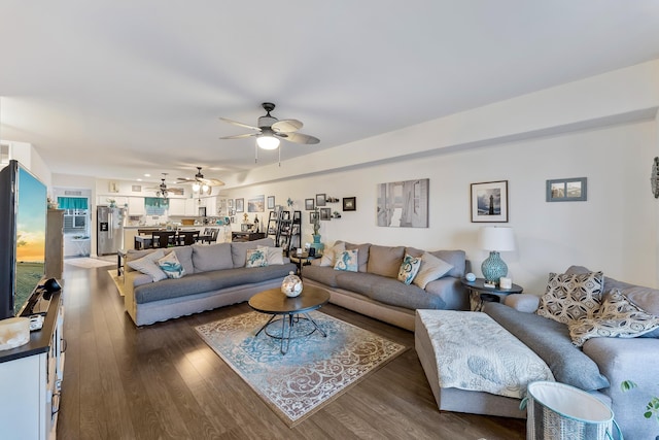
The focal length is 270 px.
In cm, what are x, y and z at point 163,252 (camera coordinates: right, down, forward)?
(-254, 50, 410)

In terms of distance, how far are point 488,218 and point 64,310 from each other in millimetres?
6144

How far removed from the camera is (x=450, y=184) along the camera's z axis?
3936 mm

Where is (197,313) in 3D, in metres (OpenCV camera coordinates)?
(-1.91, 1.35, 3.86)

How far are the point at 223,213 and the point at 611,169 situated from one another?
31.8 ft

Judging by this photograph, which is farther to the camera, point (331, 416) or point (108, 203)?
point (108, 203)

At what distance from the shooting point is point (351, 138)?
449 cm

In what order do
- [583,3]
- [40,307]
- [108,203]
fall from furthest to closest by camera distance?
[108,203] → [40,307] → [583,3]

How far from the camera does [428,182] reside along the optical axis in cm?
416

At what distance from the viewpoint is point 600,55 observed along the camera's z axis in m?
2.20

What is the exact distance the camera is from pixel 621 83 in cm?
241

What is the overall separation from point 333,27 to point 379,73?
73 centimetres

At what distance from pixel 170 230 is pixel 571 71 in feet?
28.6

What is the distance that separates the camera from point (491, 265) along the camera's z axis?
10.5 ft

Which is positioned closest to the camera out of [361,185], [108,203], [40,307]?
[40,307]

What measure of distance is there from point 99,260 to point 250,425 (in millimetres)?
9084

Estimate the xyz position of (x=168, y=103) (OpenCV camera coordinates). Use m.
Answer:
(-1.81, -1.31, 3.02)

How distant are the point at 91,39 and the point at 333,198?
420 centimetres

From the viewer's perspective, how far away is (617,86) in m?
2.43

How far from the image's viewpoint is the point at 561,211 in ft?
9.99

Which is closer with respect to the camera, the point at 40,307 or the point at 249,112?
the point at 40,307

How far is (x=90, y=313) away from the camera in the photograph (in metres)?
3.85

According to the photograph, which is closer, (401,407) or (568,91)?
(401,407)
